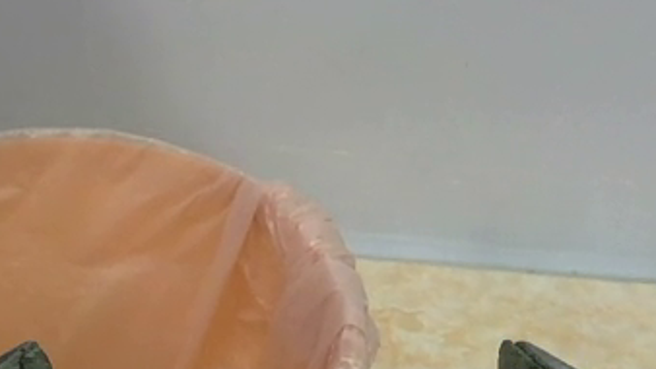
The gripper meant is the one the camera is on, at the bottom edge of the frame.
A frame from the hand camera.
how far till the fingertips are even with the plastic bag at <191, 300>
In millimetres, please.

around 157 millimetres

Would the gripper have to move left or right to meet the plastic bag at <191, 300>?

left

